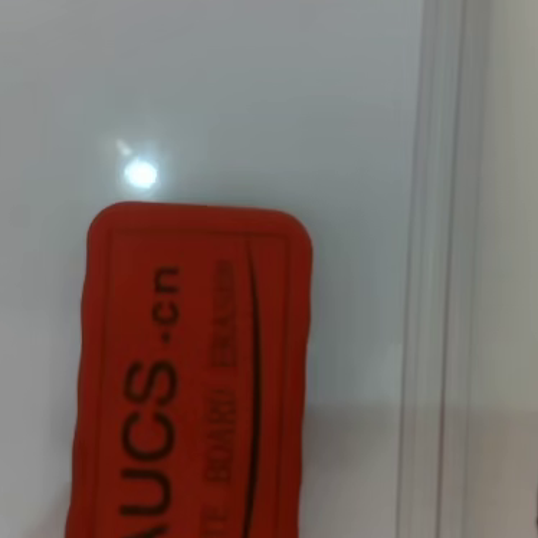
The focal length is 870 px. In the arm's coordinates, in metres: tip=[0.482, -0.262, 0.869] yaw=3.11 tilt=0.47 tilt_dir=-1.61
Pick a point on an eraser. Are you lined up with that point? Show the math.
Eraser: pixel (194, 374)
Spot straight below the gripper: (204, 377)
Error right in the image ≈ -0.002 m
Error up in the image ≈ 0.001 m
Image right, in the arm's axes = (cos(yaw), sin(yaw)) = (cos(3.11), sin(3.11)) = (-1.000, 0.032)
Image up, in the arm's axes = (-sin(yaw), cos(yaw)) = (-0.032, -1.000)
Move = error right × image right + error up × image up = -0.002 × (-1.000, 0.032) + 0.001 × (-0.032, -1.000) = (0.002, -0.001) m
Target = tip + move = (0.482, -0.262) + (0.002, -0.001) = (0.484, -0.263) m
Distance to move = √(0.002² + (-0.001)²) = 0.002 m
Lined up (within 0.02 m)? 0.002 < 0.02, so yes
